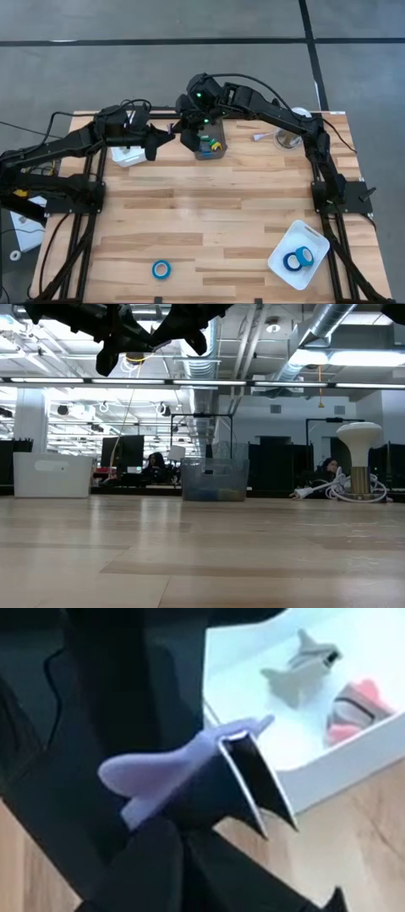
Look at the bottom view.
Query: How far is the white bin seen at <385, 652> from me, looking through this camera in cm?
Result: around 48.3cm
Query: Which is farther from the spot the photo was taken from, point <344, 689> or point <182, 732>?
Result: point <344, 689>
Query: In three-dimensional space, how far apart are the white bin seen at <385, 652> and point <182, 732> in cm?
Result: around 38.5cm
Query: What's the depth to point <118, 646> in cm?
Result: around 13.5cm
Query: Please determine how far apart point <128, 780> and point <344, 689> are. (Unit: cm)
Result: around 35.5cm
Query: camera to point <52, 635> distance pls
(Unit: cm)
Result: around 12.1cm
